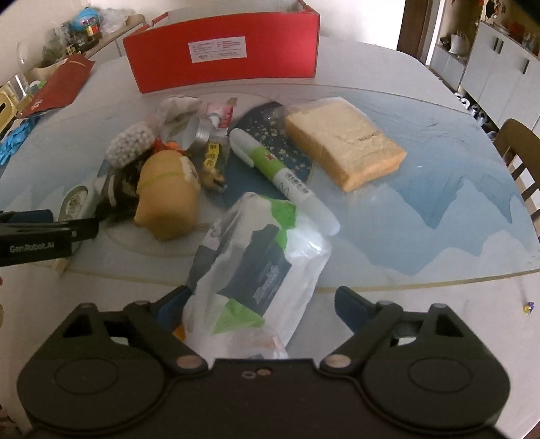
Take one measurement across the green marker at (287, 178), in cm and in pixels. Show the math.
Physical span ~ 1.8 cm
Opposite edges: (278, 189), (293, 173)
Span in pixels = sqrt((293 - 278)**2 + (189 - 173)**2) = 22 px
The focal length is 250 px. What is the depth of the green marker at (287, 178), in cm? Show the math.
Depth = focal length * physical span / span in pixels = 250 * 1.8 / 22 = 20.5 cm
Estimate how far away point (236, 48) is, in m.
0.274
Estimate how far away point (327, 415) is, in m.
0.039
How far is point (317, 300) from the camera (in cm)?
16.2
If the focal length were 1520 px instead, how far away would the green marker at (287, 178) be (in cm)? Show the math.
Depth = focal length * physical span / span in pixels = 1520 * 1.8 / 22 = 124.4 cm
